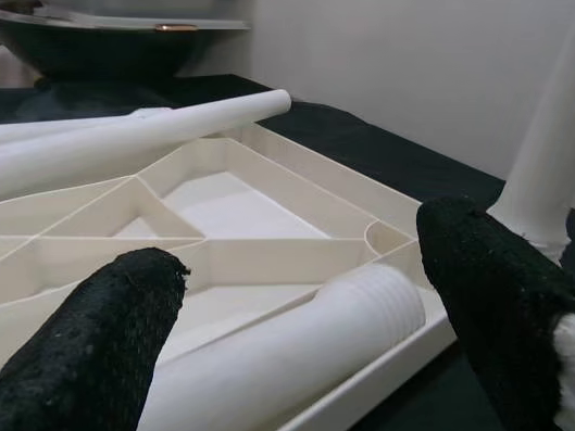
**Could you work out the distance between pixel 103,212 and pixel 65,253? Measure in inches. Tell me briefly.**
The estimated distance from pixel 65,253 to pixel 103,212 is 2.2 in.

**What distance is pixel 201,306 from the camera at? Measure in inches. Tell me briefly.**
Looking through the camera, pixel 201,306 is about 9.9 in away.

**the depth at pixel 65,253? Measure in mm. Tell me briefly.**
From where the picture was taken, pixel 65,253 is about 244 mm away.

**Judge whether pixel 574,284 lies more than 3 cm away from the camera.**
yes

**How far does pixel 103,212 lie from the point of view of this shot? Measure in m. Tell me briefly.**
Pixel 103,212 appears at a camera distance of 0.295 m.

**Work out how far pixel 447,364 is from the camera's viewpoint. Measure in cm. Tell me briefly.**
In this image, the depth of pixel 447,364 is roughly 23.6 cm.

